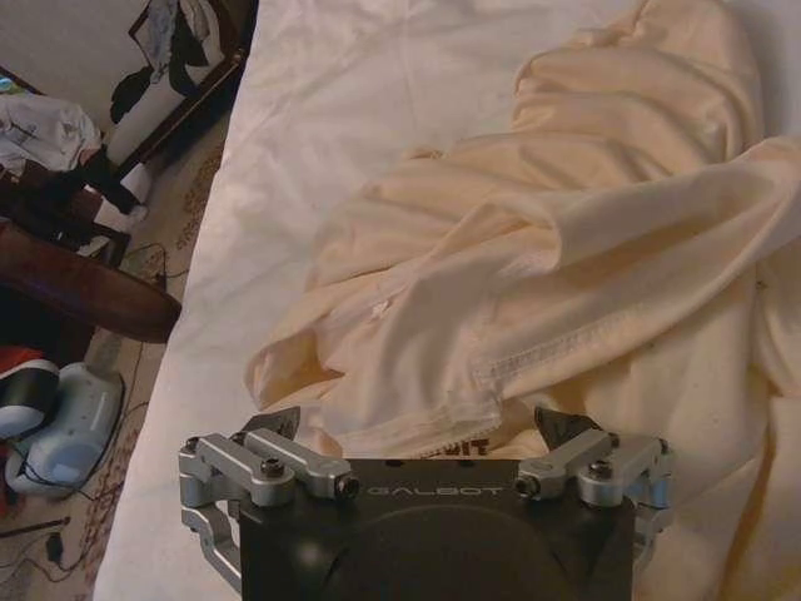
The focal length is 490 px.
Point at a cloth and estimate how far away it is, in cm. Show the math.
Location: (45, 130)
Opposite edges: (50, 98), (50, 169)
Size in pixels = 169 - 98 = 71 px
True size ≈ 44.5 cm
Depth = focal length × true size / size in pixels = 490 × 44.5 / 71 = 307.1 cm
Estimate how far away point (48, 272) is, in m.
0.70
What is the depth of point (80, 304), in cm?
74.0
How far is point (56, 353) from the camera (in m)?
2.86
